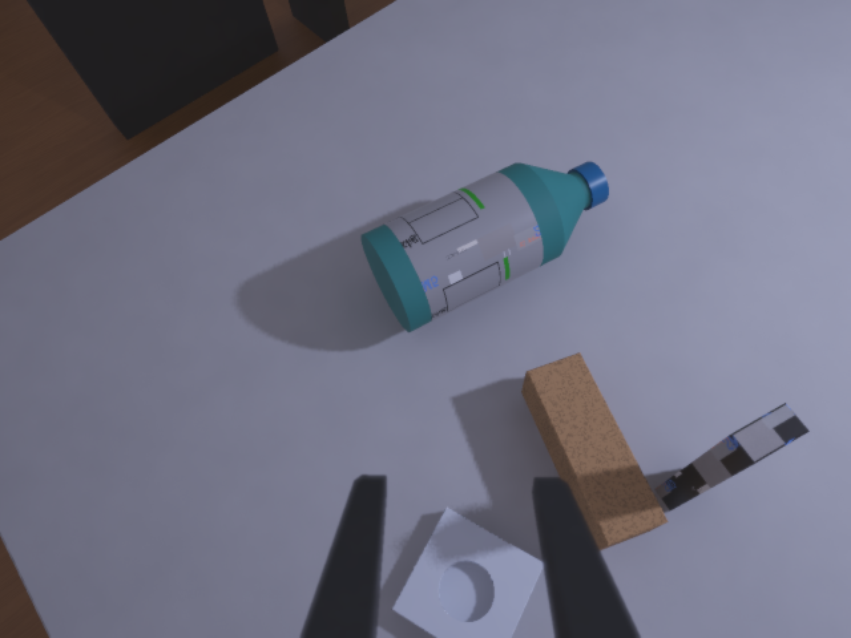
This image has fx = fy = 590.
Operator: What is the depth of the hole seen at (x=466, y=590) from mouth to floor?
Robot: 0.8 cm
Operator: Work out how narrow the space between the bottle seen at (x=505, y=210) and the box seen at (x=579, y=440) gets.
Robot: 6.0 cm
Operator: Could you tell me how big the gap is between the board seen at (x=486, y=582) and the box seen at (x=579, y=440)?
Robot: 2.9 cm
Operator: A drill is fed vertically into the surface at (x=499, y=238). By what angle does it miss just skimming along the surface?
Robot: 50°
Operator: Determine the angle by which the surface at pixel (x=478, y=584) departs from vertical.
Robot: 90°
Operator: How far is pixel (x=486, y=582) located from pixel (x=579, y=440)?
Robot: 9.3 cm
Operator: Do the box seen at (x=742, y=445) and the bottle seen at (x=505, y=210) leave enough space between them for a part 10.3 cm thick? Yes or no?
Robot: yes
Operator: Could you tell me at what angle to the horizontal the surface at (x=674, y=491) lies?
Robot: 90°
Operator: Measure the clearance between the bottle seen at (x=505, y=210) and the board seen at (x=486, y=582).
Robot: 10.7 cm
